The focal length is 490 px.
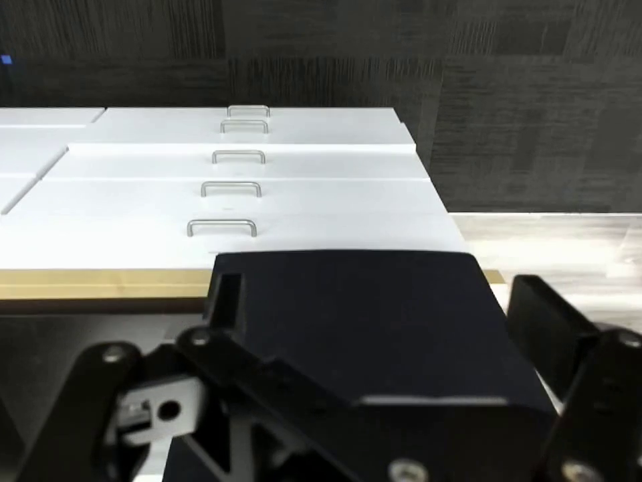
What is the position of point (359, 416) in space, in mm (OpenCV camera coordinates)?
(6, 30, 83)

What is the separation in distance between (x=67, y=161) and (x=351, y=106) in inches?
32.56

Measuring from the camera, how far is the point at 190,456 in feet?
1.24

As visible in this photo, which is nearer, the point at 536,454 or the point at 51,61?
the point at 536,454

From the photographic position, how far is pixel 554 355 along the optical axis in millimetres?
138

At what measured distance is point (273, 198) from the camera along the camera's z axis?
89.7 cm

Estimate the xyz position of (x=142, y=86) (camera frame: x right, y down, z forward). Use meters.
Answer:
(-0.523, -0.455, 1.407)

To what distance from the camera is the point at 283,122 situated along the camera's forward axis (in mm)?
1253

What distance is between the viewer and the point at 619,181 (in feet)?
5.60

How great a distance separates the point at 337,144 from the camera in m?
1.14

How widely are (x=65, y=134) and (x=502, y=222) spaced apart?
55.25 inches

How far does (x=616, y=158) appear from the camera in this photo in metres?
1.66

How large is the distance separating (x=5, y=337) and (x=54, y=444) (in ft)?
2.28

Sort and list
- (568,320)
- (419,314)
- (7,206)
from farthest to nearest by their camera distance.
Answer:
(7,206)
(419,314)
(568,320)

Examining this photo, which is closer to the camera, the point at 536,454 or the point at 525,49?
the point at 536,454

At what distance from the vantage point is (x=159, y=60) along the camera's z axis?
1.37m

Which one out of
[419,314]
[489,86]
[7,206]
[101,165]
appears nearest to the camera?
[419,314]

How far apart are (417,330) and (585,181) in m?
1.46

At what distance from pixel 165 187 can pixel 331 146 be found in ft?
1.31

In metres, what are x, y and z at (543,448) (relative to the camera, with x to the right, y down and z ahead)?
(0.037, 0.035, 0.086)

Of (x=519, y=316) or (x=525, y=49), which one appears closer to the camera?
(x=519, y=316)

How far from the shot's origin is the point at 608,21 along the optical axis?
140.9 cm

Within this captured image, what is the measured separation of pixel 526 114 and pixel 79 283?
1.38 m
